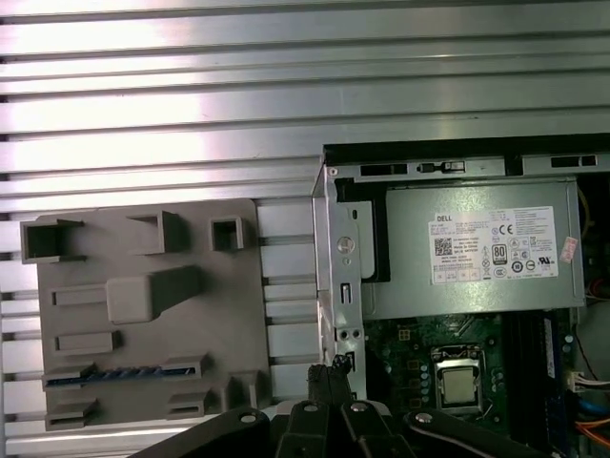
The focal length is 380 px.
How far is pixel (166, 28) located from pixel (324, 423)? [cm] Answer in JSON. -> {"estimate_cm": 41.1}
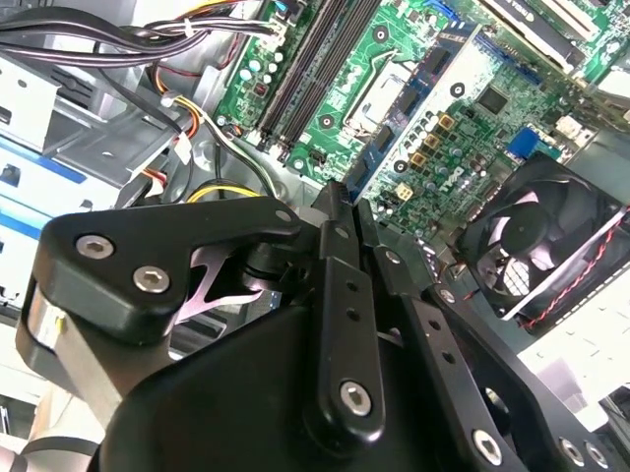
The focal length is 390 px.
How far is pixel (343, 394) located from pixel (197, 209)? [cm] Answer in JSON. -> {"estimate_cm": 5.8}
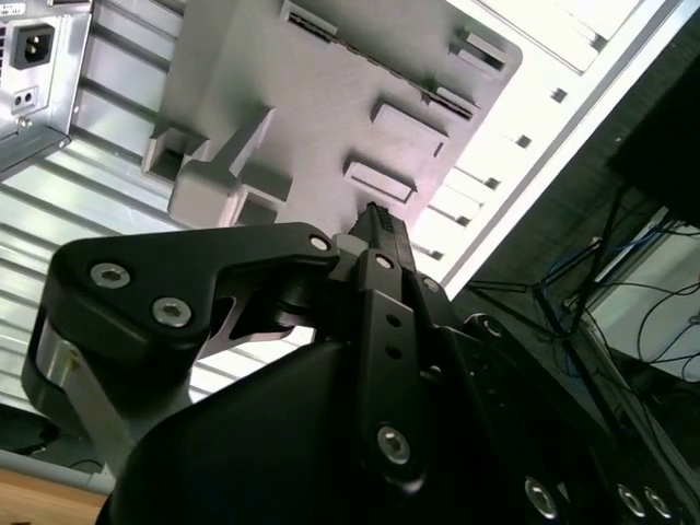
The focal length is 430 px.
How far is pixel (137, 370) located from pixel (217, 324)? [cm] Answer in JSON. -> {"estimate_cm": 2.6}
